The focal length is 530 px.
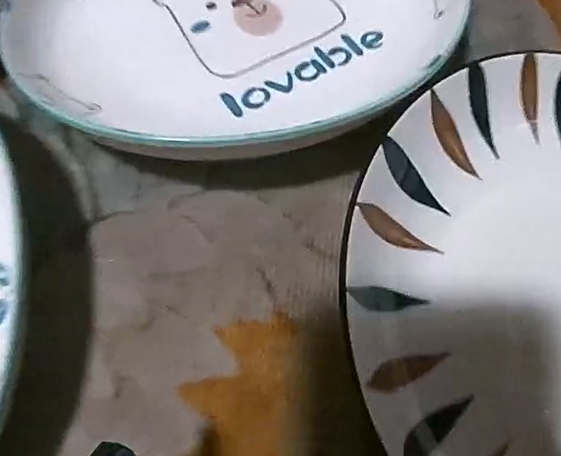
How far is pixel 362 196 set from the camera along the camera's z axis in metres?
0.154

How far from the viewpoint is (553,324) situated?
0.168 metres

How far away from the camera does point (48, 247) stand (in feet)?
0.591

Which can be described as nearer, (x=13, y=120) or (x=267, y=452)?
(x=267, y=452)

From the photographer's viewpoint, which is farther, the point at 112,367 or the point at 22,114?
the point at 22,114

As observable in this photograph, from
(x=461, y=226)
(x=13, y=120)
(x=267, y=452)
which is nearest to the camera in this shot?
(x=267, y=452)

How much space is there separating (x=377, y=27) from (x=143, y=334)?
15.1cm

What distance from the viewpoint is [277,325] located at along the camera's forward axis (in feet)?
0.558

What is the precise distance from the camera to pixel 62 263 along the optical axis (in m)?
0.178

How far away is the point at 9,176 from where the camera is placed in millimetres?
147

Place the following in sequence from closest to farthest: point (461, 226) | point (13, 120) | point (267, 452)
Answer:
point (267, 452) < point (461, 226) < point (13, 120)

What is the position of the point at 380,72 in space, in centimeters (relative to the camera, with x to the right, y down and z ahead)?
(3.7, -6.1, 19.7)

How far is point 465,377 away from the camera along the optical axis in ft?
0.517

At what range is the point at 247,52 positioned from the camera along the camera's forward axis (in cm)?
20.5

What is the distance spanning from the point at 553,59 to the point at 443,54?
5.4 centimetres

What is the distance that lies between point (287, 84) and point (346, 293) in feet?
0.307

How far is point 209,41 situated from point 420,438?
16.6 centimetres

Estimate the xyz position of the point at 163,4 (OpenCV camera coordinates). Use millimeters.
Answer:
(-53, -98, 216)

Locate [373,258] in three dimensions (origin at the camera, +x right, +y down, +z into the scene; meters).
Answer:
(0.028, 0.009, 0.156)

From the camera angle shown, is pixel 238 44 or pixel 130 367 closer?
pixel 130 367

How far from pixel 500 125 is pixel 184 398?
15.0cm

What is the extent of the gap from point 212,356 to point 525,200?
0.414 feet

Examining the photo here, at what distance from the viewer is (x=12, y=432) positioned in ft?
0.506
